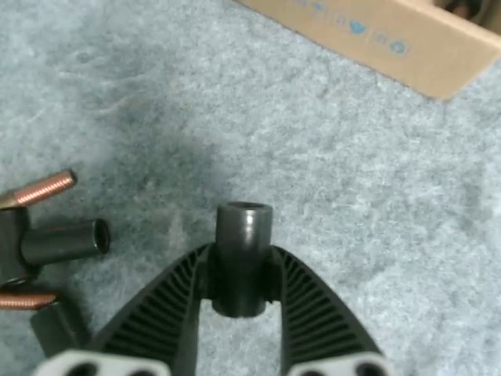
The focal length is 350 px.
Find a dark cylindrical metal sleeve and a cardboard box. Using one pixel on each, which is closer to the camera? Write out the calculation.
Dark cylindrical metal sleeve: pixel (243, 250), depth ≈ 11.3 cm
Cardboard box: pixel (432, 50), depth ≈ 16.2 cm
Comparison: 11.3 < 16.2
Closer: dark cylindrical metal sleeve
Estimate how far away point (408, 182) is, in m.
0.181
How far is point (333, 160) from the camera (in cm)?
18.3
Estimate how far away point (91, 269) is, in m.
0.172
